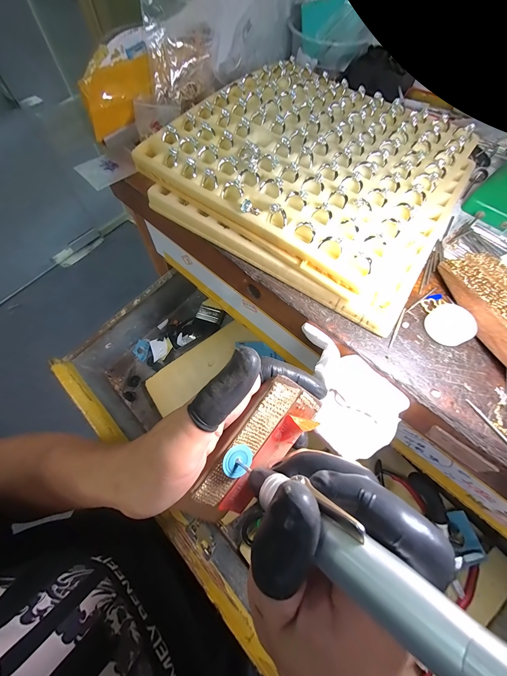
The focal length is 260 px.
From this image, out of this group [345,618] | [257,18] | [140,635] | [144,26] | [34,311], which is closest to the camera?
[345,618]

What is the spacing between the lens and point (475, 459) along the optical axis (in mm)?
192

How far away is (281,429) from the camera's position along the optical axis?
0.606 ft

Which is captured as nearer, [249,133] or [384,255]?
[384,255]

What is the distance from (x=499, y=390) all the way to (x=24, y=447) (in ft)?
1.335

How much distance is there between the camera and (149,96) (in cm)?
28.7

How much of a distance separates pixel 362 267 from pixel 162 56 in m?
0.310

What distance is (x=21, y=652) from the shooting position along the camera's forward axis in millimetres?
156

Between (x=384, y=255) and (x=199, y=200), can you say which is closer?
(x=384, y=255)

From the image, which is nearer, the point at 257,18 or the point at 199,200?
the point at 199,200

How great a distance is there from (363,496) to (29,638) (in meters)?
0.233

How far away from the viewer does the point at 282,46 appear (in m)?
0.368

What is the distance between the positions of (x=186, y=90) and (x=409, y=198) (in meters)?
0.276

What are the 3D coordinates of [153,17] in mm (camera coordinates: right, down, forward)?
(-98, -313, 251)

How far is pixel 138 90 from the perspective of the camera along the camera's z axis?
0.281 metres

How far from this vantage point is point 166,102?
0.960 ft

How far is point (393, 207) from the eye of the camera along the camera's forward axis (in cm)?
22.3

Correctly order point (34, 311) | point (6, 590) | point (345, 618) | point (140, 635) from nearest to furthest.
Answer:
point (345, 618) < point (6, 590) < point (140, 635) < point (34, 311)

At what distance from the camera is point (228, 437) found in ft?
0.589

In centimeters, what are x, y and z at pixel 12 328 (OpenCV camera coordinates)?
(-116.2, -4.7, 123.9)

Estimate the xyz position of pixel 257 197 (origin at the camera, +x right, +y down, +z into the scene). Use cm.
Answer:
(0.3, -12.2, 22.3)

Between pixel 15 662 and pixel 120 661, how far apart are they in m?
0.078

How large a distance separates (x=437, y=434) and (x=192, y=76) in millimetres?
442
